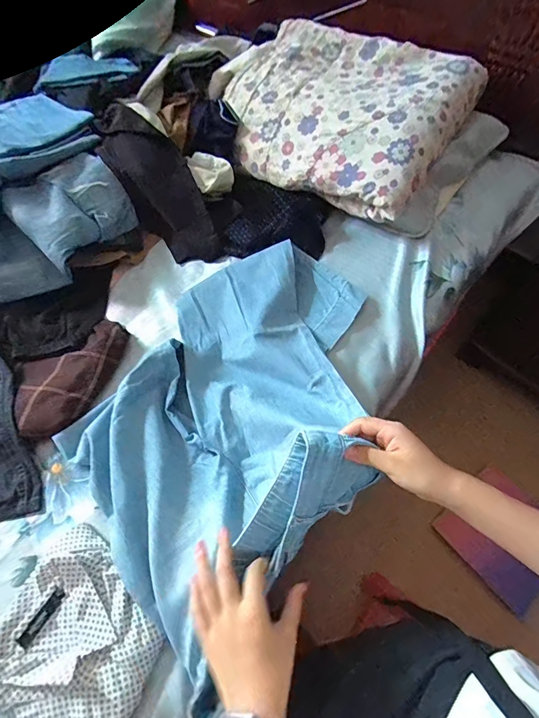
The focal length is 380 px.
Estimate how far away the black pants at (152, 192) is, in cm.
81.8
